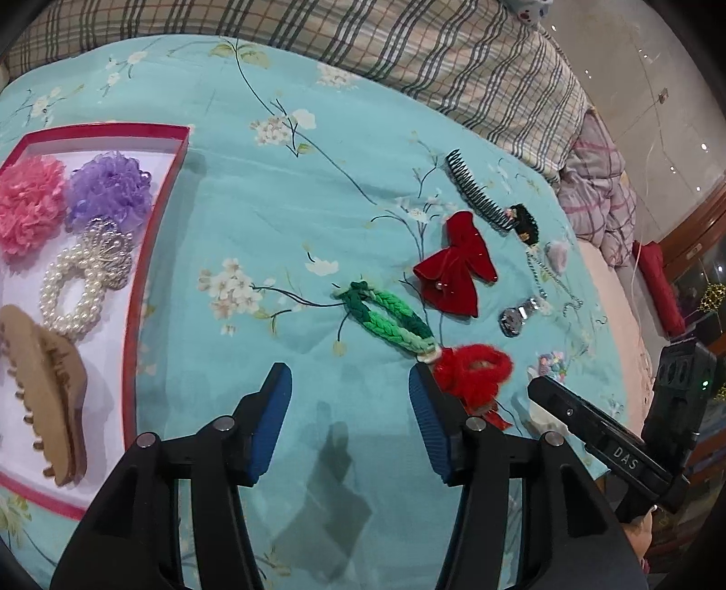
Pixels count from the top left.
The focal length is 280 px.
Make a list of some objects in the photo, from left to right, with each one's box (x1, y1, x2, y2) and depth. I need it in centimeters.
- green braided bracelet: [335, 281, 437, 355]; 20.8 cm
- red velvet bow: [413, 211, 497, 317]; 23.2 cm
- red fuzzy hair tie: [433, 344, 513, 430]; 18.8 cm
- black hair comb: [446, 149, 514, 233]; 32.0 cm
- silver chain necklace: [526, 249, 584, 316]; 36.4 cm

